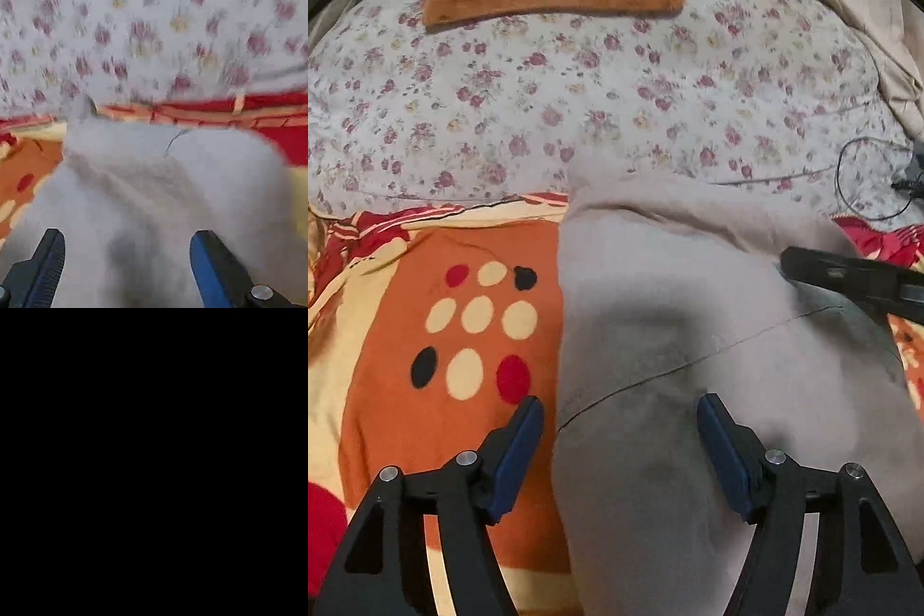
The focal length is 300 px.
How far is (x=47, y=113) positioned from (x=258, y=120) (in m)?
0.36

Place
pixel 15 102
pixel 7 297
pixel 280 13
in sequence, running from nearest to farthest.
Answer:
pixel 7 297
pixel 280 13
pixel 15 102

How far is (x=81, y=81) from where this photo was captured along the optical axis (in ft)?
1.50

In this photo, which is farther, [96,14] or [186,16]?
[96,14]

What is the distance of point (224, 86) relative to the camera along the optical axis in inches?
14.91

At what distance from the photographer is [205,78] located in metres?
0.38

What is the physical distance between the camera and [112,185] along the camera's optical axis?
208 millimetres

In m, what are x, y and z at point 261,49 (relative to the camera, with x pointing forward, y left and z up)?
(0.341, -0.137, 0.130)

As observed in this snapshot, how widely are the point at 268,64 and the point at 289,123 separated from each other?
79 millimetres

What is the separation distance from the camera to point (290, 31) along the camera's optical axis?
321 millimetres

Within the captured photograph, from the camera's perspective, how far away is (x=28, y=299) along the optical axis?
0.07m

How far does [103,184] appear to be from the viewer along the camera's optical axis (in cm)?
21.2

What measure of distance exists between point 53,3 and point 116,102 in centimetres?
20.8

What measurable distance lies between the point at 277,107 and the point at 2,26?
51.6 centimetres

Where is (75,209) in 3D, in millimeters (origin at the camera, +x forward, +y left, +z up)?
(208, 56, -40)

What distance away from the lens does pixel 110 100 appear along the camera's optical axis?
0.45 meters

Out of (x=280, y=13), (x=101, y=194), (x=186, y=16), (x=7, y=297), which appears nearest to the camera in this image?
(x=7, y=297)

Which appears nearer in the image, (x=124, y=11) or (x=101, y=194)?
(x=101, y=194)

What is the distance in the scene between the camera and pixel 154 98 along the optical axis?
42.6 centimetres

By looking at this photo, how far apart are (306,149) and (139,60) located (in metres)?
0.25

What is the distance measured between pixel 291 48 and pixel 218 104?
0.409ft

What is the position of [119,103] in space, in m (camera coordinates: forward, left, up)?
(0.449, 0.051, 0.078)

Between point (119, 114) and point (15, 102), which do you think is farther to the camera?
point (15, 102)
